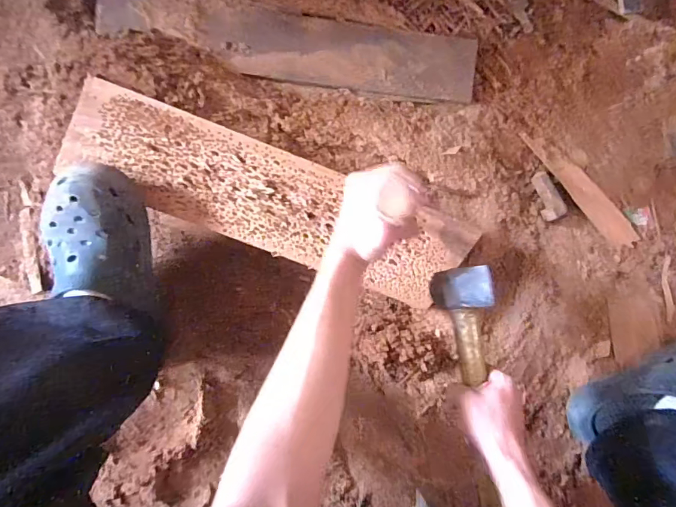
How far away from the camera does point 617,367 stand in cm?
64.7

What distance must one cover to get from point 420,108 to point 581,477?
620 millimetres

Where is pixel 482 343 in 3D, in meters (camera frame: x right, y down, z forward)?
(0.211, 0.132, 0.635)

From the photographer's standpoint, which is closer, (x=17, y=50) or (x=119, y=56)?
(x=119, y=56)

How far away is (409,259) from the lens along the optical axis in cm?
57.7

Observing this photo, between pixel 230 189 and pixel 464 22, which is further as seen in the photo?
pixel 464 22

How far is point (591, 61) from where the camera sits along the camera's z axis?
0.677 metres

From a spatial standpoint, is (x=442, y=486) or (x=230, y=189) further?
(x=442, y=486)

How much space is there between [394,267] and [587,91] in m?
0.428

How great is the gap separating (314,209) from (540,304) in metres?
0.362

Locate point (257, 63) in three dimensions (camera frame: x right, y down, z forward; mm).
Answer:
(-101, -245, 606)

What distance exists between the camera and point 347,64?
621mm

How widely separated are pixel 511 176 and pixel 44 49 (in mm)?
630

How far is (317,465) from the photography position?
0.342 meters

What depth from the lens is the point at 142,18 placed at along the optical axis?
58.8 cm

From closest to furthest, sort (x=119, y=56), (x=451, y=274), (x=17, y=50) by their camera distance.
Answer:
(x=451, y=274), (x=119, y=56), (x=17, y=50)

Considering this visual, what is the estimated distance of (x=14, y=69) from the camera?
609 mm

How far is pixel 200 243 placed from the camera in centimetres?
63.9

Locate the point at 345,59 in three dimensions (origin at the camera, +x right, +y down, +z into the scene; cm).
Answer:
(1.2, -26.2, 62.1)

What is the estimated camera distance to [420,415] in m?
0.625

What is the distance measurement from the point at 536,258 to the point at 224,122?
0.468m

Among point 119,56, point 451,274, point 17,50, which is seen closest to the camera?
point 451,274

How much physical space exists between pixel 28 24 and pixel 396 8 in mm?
463
